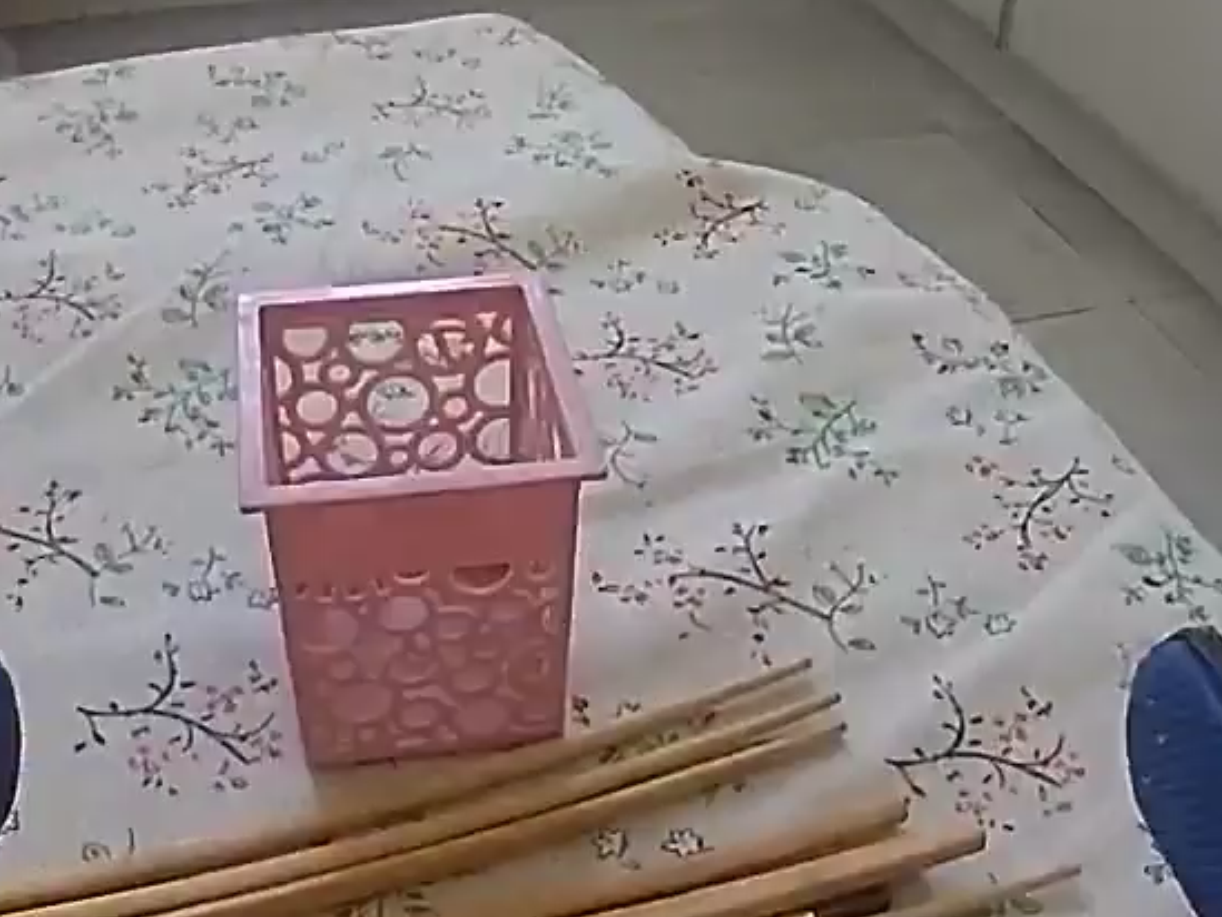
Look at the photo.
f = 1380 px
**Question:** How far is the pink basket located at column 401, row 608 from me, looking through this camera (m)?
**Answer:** It's 0.305 m away.

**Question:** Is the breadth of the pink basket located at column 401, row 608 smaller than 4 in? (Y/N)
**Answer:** Y

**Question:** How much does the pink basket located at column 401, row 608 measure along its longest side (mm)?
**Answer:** 120 mm end to end.

